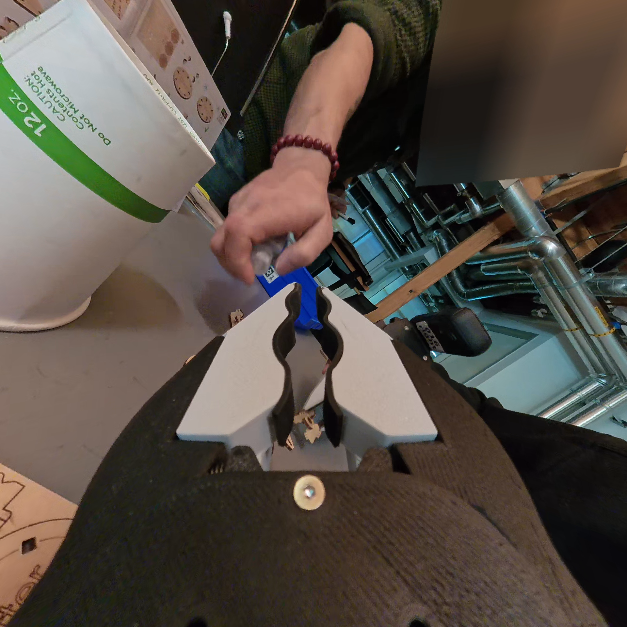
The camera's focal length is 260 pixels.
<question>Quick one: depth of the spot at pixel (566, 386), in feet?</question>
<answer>9.1 feet</answer>
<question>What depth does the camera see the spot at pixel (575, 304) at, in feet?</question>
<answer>7.5 feet</answer>
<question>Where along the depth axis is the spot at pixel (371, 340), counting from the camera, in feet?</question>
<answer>0.3 feet</answer>
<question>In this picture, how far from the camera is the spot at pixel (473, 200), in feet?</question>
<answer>9.2 feet</answer>
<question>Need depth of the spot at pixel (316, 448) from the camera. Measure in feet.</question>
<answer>1.0 feet</answer>
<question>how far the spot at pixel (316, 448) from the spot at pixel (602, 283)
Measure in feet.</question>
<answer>10.3 feet</answer>
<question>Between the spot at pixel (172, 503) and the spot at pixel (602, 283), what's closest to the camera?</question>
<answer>the spot at pixel (172, 503)</answer>
